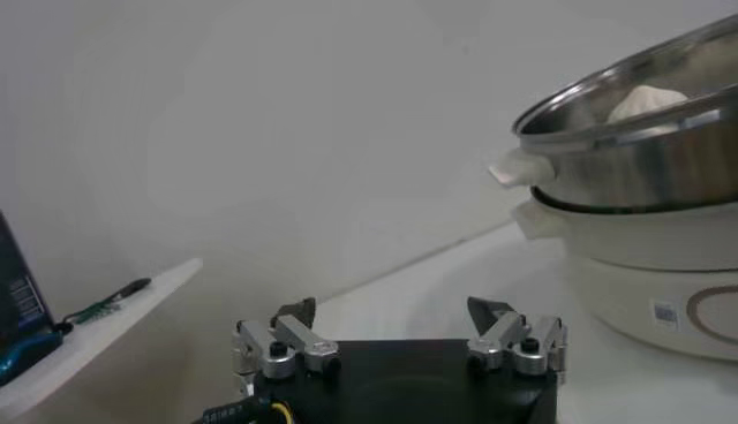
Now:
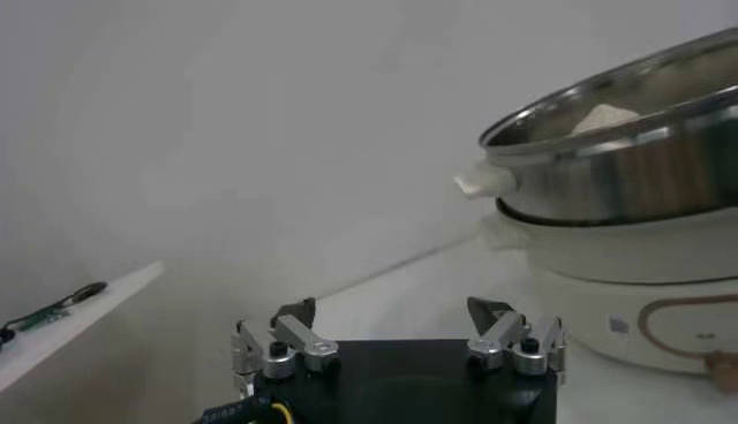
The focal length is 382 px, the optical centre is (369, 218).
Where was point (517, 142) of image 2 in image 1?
[550, 131]
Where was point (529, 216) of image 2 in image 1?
[568, 204]
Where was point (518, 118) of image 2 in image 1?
[553, 102]
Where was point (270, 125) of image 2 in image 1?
[299, 121]
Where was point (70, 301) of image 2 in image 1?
[119, 296]
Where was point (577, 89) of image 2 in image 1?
[614, 70]
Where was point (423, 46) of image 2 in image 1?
[450, 34]
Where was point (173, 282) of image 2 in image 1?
[212, 277]
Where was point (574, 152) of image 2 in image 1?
[614, 139]
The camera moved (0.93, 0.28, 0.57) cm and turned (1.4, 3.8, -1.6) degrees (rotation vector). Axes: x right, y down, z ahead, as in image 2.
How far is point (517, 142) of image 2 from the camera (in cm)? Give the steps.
Same point in image 1: (550, 131)
Lens distortion: small
Without the rotation = (550, 131) rotated by (-1.4, -3.8, 1.6) degrees = (521, 148)
Disparity in y = 148 - 142 = 6 px, too small to triangulate
Estimated depth ≈ 44.3 cm
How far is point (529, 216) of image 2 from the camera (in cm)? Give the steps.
Same point in image 1: (568, 204)
Lens distortion: small
Without the rotation = (568, 204) rotated by (-1.4, -3.8, 1.6) degrees = (537, 219)
Disparity in x = 537 - 529 = 8 px, too small to triangulate
Estimated depth ≈ 34.1 cm
